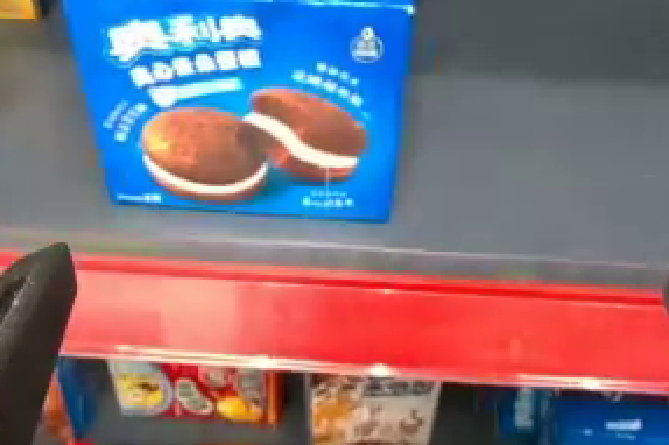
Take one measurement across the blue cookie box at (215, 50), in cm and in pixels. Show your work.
Actual span ≈ 9.7 cm
Edges: (73, 45), (409, 58)
Apparent span = √((409 − 73)² + (58 − 45)²) = 336 px
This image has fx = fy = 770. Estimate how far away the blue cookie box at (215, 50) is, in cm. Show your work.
Depth = focal length × actual span ÷ apparent span = 770 × 9.7 ÷ 336 = 22.2 cm
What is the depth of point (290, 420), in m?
0.68
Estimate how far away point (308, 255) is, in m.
0.25
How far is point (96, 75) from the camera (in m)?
0.23
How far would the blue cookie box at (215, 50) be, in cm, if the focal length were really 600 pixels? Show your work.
Depth = focal length × actual span ÷ apparent span = 600 × 9.7 ÷ 336 = 17.3 cm
